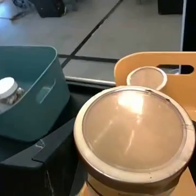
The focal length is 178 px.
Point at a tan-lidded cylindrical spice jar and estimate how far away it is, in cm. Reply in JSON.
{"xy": [135, 135], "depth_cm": 8.1}
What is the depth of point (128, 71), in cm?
31.0
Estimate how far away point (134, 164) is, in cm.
7.0
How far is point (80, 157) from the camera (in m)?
0.075
